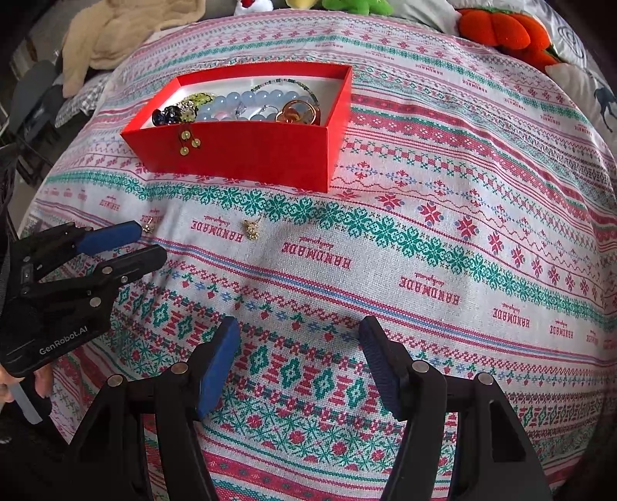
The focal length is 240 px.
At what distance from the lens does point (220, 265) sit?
14.6 cm

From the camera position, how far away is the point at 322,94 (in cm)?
14.5

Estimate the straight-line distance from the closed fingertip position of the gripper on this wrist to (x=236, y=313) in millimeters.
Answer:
40

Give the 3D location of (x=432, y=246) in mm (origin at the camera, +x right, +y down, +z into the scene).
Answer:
(80, -9, 131)

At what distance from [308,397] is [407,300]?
0.247 ft

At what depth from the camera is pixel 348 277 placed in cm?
13.0

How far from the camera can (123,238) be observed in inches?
5.93

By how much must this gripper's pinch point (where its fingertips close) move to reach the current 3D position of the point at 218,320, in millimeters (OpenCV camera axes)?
(-51, -1, 4)

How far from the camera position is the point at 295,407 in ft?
0.335

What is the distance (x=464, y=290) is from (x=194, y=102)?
10.18 inches

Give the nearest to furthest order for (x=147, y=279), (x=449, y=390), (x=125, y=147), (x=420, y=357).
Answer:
(x=449, y=390)
(x=420, y=357)
(x=147, y=279)
(x=125, y=147)

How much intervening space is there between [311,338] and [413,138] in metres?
0.181

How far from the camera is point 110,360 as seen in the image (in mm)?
116

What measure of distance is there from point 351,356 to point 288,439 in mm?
55

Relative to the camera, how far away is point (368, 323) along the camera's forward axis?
0.105 meters

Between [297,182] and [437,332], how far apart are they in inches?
5.13

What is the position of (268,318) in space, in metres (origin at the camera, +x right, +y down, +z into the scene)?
(-0.019, 0.032, 0.130)

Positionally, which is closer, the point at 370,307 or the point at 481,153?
the point at 370,307

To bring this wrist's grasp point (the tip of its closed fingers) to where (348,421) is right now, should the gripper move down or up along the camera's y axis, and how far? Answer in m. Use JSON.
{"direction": "down", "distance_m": 0.045}

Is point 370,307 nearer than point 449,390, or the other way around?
point 449,390

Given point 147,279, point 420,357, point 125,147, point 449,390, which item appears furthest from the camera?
point 125,147

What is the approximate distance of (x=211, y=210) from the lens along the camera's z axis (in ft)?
0.510

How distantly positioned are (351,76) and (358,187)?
3.59 inches

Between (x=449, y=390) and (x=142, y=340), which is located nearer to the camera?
(x=449, y=390)

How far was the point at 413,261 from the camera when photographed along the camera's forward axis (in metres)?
0.129

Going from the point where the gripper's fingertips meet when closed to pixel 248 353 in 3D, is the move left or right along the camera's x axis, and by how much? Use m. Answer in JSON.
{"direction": "left", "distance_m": 0.030}

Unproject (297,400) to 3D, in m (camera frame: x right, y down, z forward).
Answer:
(-0.002, 0.070, 0.104)
